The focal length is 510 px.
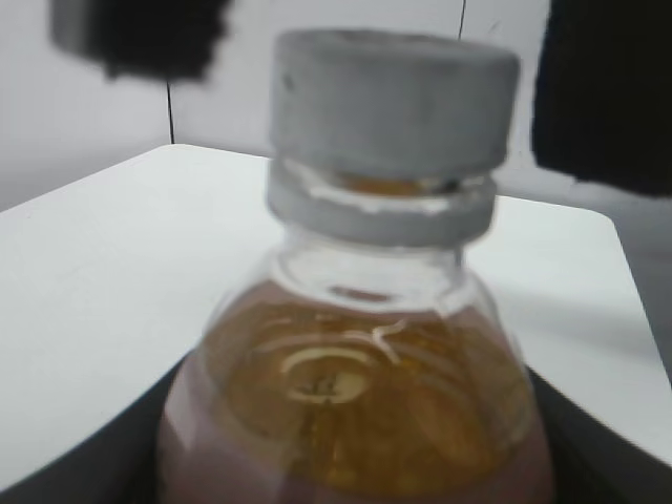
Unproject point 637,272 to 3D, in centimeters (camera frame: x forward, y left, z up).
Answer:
(63.2, -36.6, -4.5)

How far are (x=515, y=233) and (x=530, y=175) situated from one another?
0.125 m

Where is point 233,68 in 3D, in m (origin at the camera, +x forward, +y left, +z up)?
(0.694, 0.137, 0.222)

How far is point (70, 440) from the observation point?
0.274 m

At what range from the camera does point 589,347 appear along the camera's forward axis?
1.232 feet

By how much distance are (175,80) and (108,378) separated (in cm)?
51.7

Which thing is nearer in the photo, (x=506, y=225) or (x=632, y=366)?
(x=632, y=366)

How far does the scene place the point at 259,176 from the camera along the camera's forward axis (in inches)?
25.57

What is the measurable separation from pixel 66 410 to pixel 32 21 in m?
0.433

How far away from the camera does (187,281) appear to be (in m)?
0.419

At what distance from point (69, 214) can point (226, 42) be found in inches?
12.21

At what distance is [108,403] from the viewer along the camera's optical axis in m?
0.298

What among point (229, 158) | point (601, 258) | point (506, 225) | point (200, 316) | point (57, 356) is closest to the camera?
point (57, 356)

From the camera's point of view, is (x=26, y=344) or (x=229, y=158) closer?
(x=26, y=344)

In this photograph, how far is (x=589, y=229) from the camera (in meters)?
0.562

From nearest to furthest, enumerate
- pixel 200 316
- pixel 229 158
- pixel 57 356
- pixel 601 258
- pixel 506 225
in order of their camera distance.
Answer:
1. pixel 57 356
2. pixel 200 316
3. pixel 601 258
4. pixel 506 225
5. pixel 229 158

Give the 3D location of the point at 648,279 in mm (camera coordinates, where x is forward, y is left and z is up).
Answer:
(633, -379, -54)

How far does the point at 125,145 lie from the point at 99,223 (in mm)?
227

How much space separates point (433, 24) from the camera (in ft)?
1.965

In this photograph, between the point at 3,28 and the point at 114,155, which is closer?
the point at 3,28

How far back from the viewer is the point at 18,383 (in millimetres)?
307

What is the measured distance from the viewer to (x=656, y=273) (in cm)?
62.9

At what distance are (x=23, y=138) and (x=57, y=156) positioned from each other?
0.158ft
